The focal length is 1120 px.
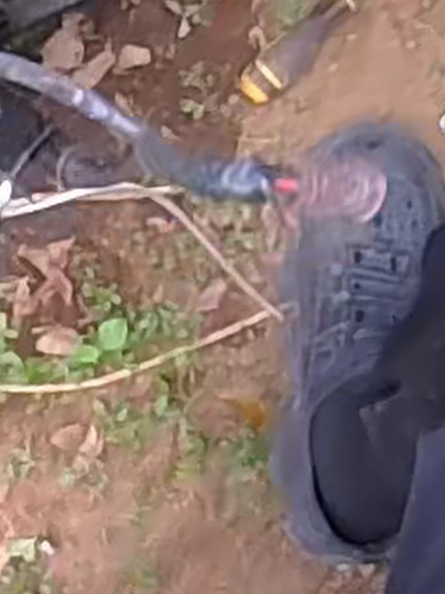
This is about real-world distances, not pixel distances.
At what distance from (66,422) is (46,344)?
0.060 metres

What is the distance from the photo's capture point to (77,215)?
782 mm

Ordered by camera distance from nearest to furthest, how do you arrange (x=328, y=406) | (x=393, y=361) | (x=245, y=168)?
(x=245, y=168) → (x=393, y=361) → (x=328, y=406)

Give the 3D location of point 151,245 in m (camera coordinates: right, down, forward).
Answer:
(-0.050, -0.036, 0.788)

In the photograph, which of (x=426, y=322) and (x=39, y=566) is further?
(x=39, y=566)

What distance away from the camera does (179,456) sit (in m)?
0.802

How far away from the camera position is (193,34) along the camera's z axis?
78.2 cm

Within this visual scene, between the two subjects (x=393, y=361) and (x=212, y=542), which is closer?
(x=393, y=361)

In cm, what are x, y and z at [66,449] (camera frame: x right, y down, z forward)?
(-11.1, 10.9, 78.9)

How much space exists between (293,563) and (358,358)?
0.600ft

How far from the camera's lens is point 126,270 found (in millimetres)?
786

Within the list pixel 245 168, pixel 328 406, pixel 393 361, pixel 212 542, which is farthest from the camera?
pixel 212 542

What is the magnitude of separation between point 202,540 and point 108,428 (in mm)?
109

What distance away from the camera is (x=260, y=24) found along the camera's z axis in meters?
0.786

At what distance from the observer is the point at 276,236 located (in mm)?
806

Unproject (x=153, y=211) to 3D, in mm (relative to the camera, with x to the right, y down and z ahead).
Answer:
(-49, -60, 789)

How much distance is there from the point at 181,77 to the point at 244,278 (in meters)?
0.148

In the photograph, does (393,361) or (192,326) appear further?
(192,326)

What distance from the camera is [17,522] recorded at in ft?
2.585

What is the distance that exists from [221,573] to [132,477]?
9.8 centimetres

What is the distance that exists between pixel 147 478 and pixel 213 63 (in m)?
0.299

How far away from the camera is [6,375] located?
77.4 cm

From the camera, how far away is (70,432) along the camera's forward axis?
789 mm
